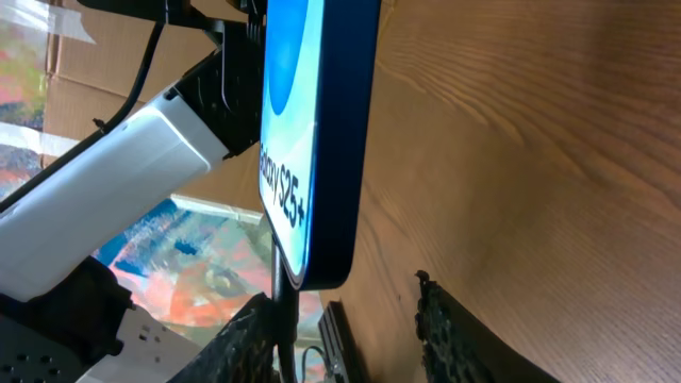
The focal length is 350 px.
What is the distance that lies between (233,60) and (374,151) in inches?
18.74

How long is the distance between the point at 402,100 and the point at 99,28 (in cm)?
64.4

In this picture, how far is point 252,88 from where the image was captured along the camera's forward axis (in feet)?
0.680

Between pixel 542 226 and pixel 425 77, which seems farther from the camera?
pixel 425 77

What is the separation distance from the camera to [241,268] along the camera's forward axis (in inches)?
39.96

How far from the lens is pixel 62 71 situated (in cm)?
73.1

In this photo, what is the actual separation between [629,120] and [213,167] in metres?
0.315

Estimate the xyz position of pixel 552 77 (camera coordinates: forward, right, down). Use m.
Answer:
(0.340, 0.214, -0.112)

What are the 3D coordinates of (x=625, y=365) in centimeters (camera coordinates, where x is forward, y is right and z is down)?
(23.2, 19.5, 11.9)

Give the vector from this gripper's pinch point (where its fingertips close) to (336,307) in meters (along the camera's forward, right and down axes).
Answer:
(0.524, -0.001, 0.177)

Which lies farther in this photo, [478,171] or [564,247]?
[478,171]

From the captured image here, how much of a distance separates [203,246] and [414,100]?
0.698 meters

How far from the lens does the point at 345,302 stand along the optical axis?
60.8 centimetres

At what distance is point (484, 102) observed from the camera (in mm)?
418

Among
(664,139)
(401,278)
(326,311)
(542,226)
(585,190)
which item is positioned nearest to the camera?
(664,139)

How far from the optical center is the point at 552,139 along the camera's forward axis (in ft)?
1.060

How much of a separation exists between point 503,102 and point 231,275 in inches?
34.63

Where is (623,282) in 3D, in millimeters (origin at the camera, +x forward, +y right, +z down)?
(245, 205, 66)

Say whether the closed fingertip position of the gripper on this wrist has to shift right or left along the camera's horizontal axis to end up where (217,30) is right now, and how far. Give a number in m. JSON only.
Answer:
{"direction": "left", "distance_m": 0.069}

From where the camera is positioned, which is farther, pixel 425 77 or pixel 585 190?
pixel 425 77

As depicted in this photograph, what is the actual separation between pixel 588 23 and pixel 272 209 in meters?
0.380

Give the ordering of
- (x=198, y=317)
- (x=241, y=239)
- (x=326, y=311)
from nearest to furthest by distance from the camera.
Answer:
(x=326, y=311), (x=241, y=239), (x=198, y=317)

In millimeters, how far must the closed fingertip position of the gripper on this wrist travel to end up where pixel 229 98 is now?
155

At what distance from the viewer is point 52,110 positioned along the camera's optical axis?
2.485 feet

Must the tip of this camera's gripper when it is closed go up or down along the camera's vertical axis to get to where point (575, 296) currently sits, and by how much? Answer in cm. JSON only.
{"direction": "down", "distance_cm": 5.0}

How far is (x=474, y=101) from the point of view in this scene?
43.5 cm

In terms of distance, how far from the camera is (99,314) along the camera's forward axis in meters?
0.274
